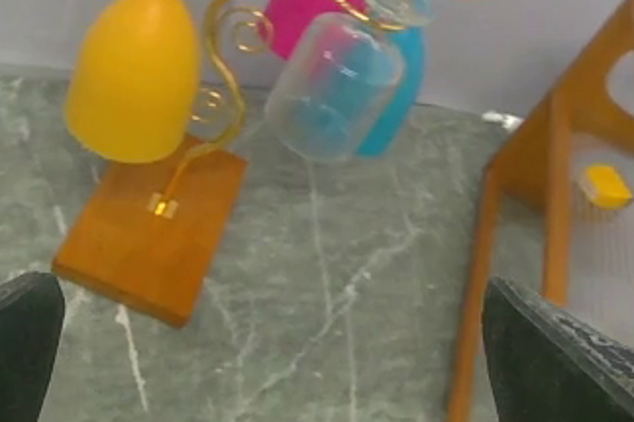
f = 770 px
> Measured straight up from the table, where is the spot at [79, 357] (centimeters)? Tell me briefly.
The spot at [79, 357] is 0.0 cm above the table.
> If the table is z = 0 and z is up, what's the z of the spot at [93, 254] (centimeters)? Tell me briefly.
Relative to the table, the height of the spot at [93, 254] is 1.9 cm.
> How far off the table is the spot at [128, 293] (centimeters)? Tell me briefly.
Measured up from the table, the spot at [128, 293] is at 1.7 cm.
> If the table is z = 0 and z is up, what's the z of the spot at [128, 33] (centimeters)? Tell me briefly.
Measured up from the table, the spot at [128, 33] is at 26.2 cm.
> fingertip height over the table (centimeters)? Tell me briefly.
The fingertips are 43.2 cm off the table.
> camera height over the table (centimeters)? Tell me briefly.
The lens's height over the table is 54.3 cm.
